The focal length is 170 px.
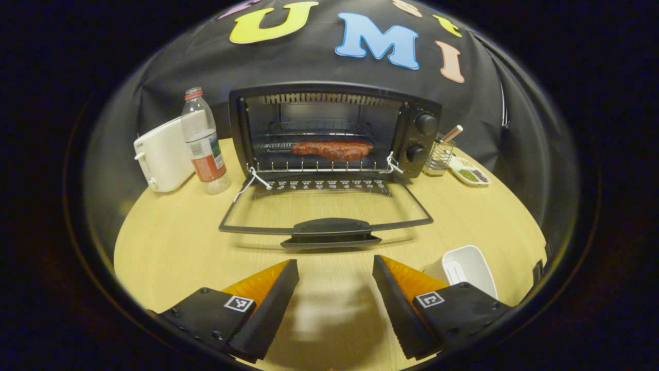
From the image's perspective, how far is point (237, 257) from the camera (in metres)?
0.174

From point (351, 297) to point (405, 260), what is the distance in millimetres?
89

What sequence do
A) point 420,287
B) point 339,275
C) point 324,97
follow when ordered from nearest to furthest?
point 420,287
point 339,275
point 324,97

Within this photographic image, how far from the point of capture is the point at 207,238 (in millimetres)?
193

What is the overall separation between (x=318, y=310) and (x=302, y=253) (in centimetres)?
8.5

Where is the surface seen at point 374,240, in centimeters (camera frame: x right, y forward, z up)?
(5.1, 17.7, -6.7)

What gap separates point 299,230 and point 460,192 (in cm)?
37.9

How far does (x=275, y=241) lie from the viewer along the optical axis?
20.3cm

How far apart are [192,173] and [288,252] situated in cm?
39.0

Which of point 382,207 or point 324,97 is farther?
point 382,207

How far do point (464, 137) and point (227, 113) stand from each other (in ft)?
3.749

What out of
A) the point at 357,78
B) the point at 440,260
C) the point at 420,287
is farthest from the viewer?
the point at 357,78

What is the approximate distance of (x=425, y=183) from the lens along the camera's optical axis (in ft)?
1.086

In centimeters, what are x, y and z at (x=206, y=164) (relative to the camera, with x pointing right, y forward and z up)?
(-22.6, 23.5, 5.1)

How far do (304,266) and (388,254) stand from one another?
108 mm

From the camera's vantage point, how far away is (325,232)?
170mm

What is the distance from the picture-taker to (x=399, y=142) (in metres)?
0.257

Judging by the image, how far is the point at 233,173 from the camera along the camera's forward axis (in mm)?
350

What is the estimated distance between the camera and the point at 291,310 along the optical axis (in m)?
0.124

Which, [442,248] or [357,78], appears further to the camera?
[357,78]

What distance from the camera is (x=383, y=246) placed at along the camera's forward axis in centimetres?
20.1

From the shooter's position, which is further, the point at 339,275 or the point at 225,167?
the point at 225,167

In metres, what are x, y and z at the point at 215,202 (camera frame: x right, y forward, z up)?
(-0.227, 0.269, -0.029)
